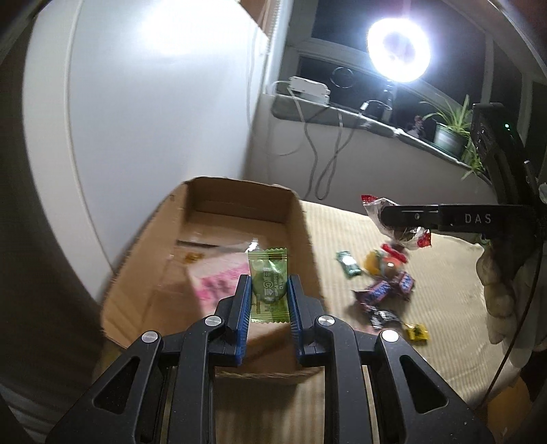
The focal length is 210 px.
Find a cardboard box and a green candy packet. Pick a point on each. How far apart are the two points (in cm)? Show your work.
Cardboard box: at (143, 266), depth ≈ 18.0 cm
Green candy packet: at (267, 281), depth ≈ 11.9 cm
Offset in the image plane ≈ 12.4 cm
Depth offset = 18.0 - 11.9 = 6.1 cm
Distance = √(offset in the image plane² + depth offset²) = √(12.4² + 6.1²) = 13.8 cm
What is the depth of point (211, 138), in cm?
35.1
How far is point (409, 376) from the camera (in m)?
0.046
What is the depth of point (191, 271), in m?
0.192
